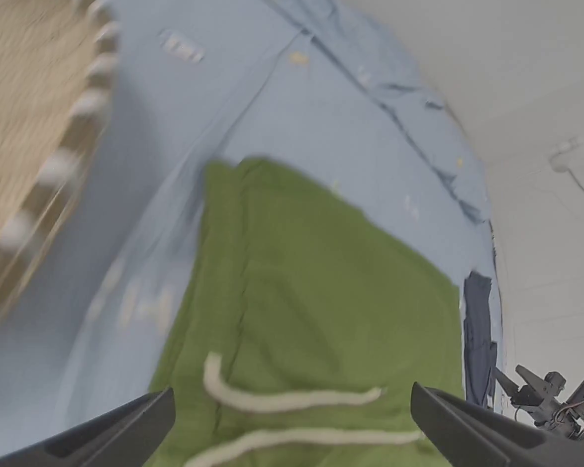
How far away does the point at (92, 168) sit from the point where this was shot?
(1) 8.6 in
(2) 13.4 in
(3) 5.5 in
(3) 5.5 in
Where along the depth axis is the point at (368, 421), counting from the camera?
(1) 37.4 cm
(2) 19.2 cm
(2) 19.2 cm
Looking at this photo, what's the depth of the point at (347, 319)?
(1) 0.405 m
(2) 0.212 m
(2) 0.212 m
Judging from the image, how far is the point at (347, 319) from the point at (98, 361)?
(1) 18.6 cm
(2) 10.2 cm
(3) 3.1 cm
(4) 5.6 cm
(1) 18.6 cm
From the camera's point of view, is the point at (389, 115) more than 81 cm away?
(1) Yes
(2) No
(2) No
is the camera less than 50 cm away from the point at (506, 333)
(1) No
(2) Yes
(1) No
